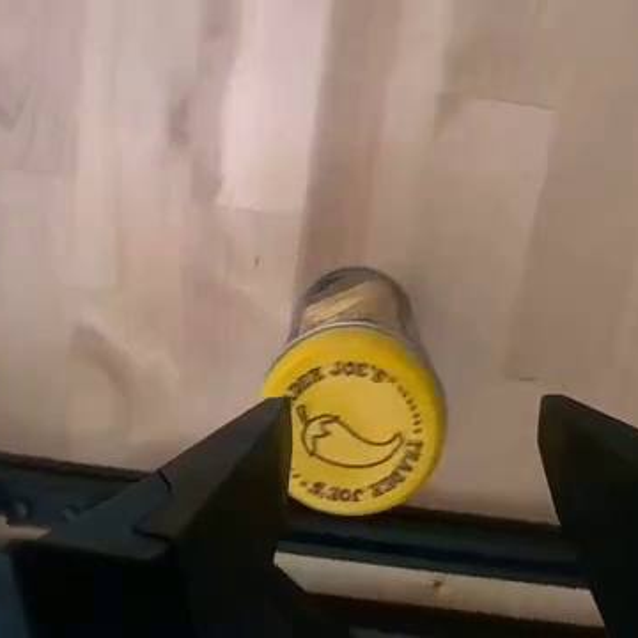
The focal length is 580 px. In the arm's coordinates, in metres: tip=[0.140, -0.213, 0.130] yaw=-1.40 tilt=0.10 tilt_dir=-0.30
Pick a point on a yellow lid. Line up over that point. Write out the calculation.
Yellow lid: at (358, 387)
Where the gripper would land: (390, 370)
Offset right in the image ≈ -0.008 m
Offset up in the image ≈ -0.004 m
Image right, in the arm's axes = (cos(yaw), sin(yaw)) = (cos(-1.40), sin(-1.40)) = (0.170, -0.985)
Image up, in the arm's axes = (-sin(yaw), cos(yaw)) = (0.985, 0.170)
Move = offset right × image right + offset up × image up = -0.008 × (0.170, -0.985) + (-0.004) × (0.985, 0.170) = (-0.005, 0.007) m
Target = tip + move = (0.140, -0.213) + (-0.005, 0.007) = (0.135, -0.206) m
Distance to move = √((-0.005)² + 0.007²) = 0.009 m
Lined up to begin with (within 0.02 m)? 0.009 < 0.02, so yes
